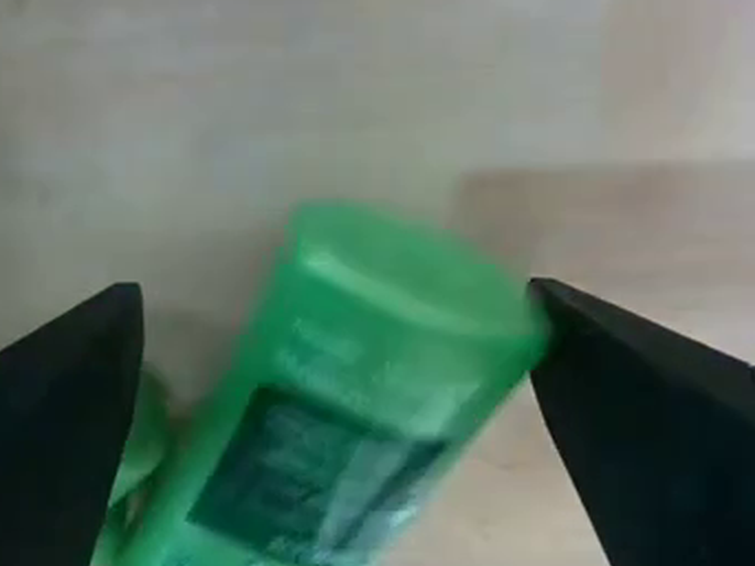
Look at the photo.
The gap from the gripper tips to the green Pert bottle near (395, 342) is around 0.02 meters.
